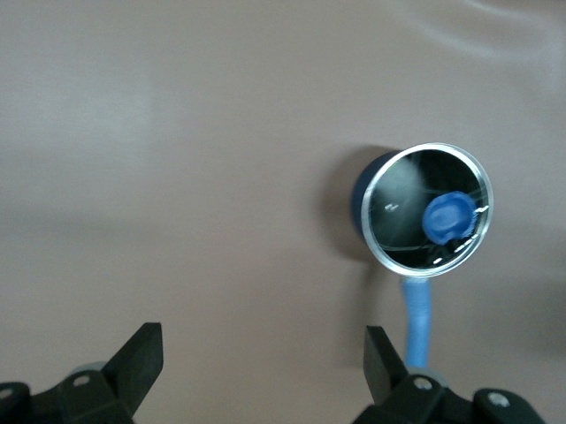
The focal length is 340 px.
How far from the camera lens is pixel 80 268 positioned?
488 mm

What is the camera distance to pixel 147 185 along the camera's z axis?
1.570 ft

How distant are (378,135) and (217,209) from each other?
0.257 m

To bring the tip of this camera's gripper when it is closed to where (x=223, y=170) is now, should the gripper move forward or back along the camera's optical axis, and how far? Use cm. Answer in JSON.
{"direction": "forward", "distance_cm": 32.2}

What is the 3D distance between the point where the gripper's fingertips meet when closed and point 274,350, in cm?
40.1

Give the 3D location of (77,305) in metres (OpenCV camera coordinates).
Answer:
(-0.304, 0.131, 0.496)

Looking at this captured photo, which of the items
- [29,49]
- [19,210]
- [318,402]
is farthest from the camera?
[318,402]

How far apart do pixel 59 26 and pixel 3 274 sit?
13.65 inches

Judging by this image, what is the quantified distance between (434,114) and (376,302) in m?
0.299

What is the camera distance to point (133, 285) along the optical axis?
19.65 inches

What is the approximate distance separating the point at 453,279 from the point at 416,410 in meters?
0.511

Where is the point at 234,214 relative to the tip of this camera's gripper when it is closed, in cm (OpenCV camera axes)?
(-6.3, -6.5, 33.3)

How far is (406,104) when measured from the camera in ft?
1.626

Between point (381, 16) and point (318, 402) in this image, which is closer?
point (381, 16)

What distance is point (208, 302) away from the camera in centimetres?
51.4

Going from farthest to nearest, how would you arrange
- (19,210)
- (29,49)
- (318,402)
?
1. (318,402)
2. (19,210)
3. (29,49)

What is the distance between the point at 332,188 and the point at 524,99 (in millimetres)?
320

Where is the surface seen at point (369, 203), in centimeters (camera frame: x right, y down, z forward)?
(10.4, -1.5, 42.6)

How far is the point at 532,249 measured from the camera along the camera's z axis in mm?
552

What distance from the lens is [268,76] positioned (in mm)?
472

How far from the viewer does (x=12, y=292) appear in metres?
0.484

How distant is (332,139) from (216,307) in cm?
30.4

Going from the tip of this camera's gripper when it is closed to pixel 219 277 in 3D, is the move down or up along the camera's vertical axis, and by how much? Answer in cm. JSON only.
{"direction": "down", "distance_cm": 3.0}

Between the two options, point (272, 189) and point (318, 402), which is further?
point (318, 402)

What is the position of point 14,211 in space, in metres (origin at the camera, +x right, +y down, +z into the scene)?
(-0.373, -0.006, 0.467)

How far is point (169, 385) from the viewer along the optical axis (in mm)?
528
